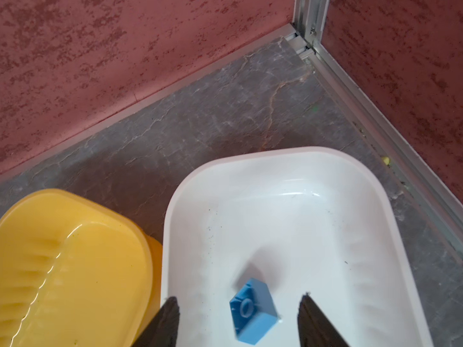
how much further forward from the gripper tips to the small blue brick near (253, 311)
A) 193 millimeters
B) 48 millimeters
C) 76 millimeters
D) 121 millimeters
B) 48 millimeters

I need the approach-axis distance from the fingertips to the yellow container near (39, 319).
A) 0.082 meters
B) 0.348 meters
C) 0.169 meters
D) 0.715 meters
A) 0.082 meters

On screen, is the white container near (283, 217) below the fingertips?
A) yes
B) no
B) no

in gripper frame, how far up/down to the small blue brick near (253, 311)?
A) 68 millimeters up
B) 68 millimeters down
B) 68 millimeters down

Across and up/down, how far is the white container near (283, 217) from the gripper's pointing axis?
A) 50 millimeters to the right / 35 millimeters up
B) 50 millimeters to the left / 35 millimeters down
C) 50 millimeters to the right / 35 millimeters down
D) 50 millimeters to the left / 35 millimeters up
C) 50 millimeters to the right / 35 millimeters down

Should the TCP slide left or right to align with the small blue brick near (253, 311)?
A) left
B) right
B) right

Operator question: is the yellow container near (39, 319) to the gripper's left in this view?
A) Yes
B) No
A) Yes

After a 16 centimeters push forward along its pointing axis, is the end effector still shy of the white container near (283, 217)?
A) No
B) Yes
A) No

